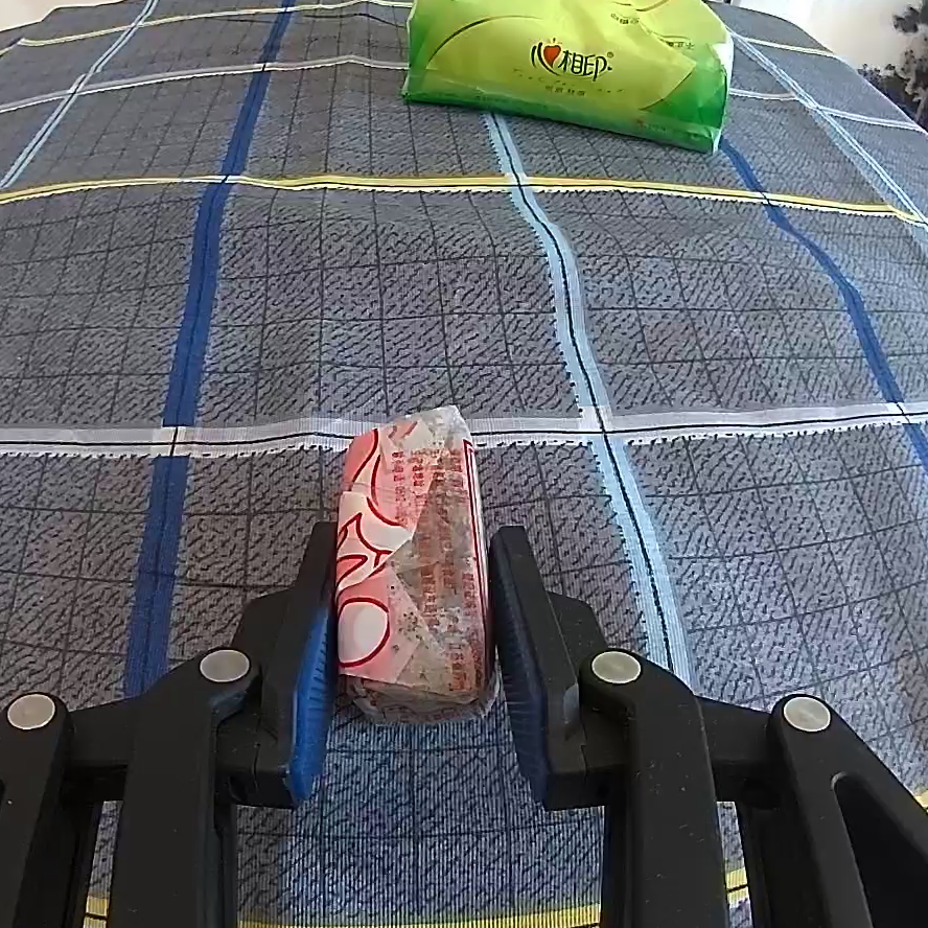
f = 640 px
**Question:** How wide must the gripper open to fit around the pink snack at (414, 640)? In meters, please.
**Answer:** 0.024 meters.

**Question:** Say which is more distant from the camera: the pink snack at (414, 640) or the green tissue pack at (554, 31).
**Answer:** The green tissue pack.

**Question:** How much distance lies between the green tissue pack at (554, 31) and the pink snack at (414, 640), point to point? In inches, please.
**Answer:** 8.8 inches.

